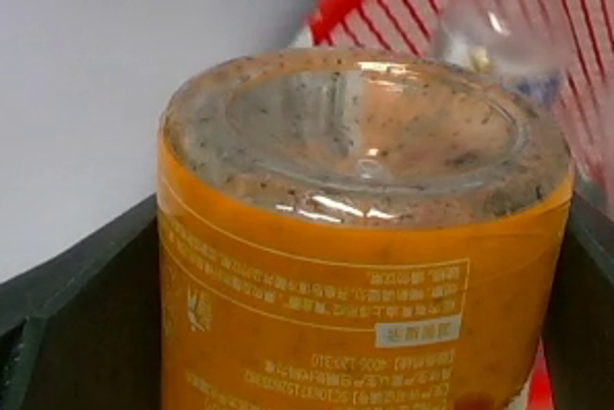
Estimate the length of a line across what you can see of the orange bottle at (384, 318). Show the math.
True size ~ 5.1 cm
Opposite edges: (164, 318), (540, 318)
Size in the image = 540 - 164 = 376 px
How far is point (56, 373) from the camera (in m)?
0.088
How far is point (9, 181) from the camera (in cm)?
60.3
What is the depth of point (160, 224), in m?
0.113
